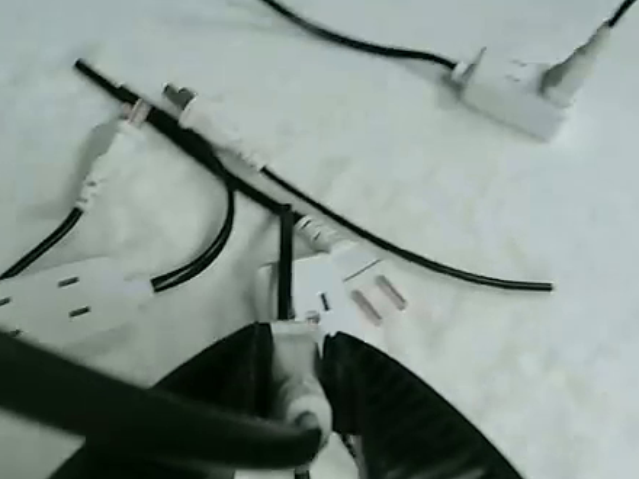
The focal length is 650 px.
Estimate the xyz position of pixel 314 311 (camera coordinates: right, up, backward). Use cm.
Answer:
(-0.2, -2.5, -22.7)

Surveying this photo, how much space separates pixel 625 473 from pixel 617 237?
0.103 meters

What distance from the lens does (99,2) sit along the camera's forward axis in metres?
0.323

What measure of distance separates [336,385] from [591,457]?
151 millimetres

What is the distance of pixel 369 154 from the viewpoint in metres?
0.292

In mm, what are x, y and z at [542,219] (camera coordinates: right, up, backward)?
(97, 9, -285)

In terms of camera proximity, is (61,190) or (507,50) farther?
(507,50)

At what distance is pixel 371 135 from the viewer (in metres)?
0.299

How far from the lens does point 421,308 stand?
0.254 m

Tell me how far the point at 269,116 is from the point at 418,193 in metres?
0.076

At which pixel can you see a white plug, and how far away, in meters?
(296, 389), 0.121 meters

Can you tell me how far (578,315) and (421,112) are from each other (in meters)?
0.117

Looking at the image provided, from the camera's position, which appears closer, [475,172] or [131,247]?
[131,247]

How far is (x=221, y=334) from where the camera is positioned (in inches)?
9.36

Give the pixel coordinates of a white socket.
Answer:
[73,298]

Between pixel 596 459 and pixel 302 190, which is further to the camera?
pixel 302 190

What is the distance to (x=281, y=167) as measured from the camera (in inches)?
11.12

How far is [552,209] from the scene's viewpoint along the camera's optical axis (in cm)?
28.9

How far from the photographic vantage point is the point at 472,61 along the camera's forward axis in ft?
1.016
